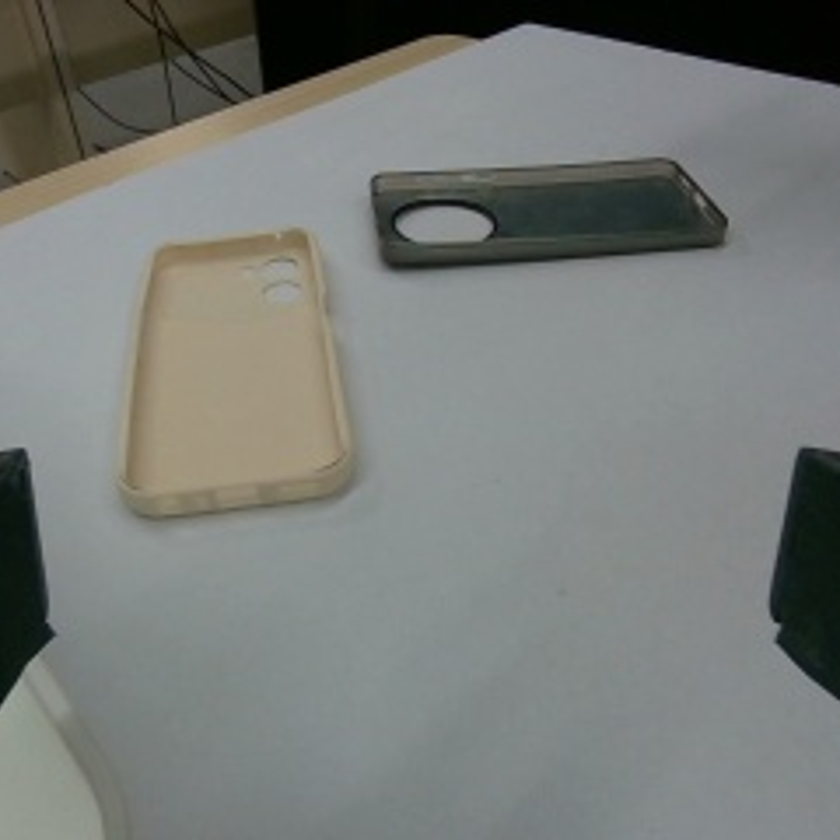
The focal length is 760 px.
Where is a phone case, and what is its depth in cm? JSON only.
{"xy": [236, 435], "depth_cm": 28.1}
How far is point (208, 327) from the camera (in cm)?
33.4
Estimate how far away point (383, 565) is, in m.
0.234
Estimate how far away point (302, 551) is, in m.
0.241
